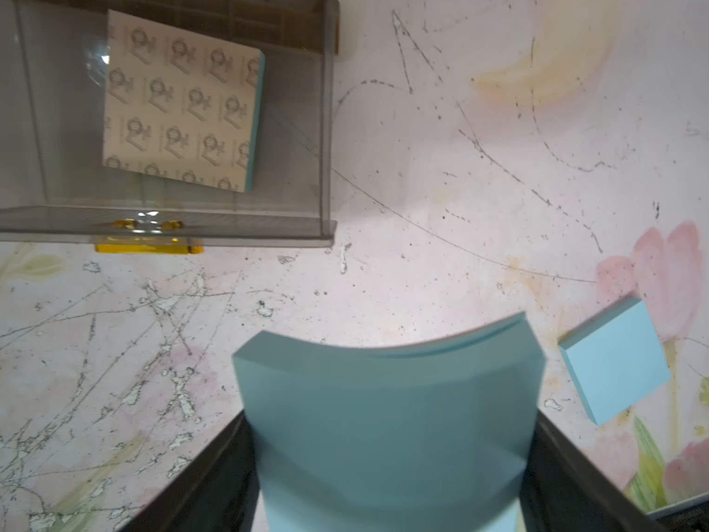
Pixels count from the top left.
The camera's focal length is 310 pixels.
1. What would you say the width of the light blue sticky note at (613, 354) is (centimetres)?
8.0 cm
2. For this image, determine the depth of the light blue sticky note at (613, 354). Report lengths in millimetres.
260 mm
